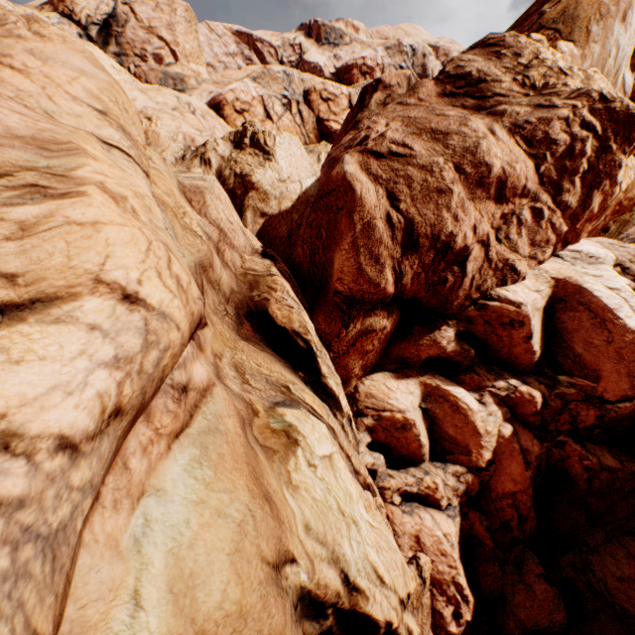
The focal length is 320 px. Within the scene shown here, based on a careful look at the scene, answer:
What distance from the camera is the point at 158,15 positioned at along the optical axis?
241 ft

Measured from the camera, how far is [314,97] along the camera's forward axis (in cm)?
4672

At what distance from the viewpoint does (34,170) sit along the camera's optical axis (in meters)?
5.22

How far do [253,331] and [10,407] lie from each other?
353 inches

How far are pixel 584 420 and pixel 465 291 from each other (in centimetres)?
670

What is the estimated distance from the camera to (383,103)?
1867cm

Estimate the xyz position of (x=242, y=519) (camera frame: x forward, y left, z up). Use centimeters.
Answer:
(466, 110, -297)

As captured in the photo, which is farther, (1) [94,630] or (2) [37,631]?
(1) [94,630]

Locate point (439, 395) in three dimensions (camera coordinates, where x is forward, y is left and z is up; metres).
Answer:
(13.80, -5.28, -3.39)

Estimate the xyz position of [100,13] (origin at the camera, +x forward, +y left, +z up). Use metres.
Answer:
(70.06, 47.84, 67.11)

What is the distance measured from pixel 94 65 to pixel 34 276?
9.93 metres

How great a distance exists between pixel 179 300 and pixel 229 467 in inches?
113

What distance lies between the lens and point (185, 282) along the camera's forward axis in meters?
4.66

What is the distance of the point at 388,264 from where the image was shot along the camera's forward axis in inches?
516

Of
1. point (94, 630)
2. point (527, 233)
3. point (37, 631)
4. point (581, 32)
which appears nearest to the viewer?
point (37, 631)

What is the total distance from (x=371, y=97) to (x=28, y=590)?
23.3 metres

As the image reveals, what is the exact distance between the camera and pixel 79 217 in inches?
162

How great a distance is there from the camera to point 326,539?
19.9 feet

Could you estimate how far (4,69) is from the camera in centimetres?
793

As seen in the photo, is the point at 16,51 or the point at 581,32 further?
the point at 581,32

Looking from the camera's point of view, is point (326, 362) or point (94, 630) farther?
point (326, 362)

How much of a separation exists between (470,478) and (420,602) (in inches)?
194

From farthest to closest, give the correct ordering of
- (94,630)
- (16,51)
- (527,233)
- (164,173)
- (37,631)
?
(527,233) > (164,173) > (16,51) > (94,630) > (37,631)
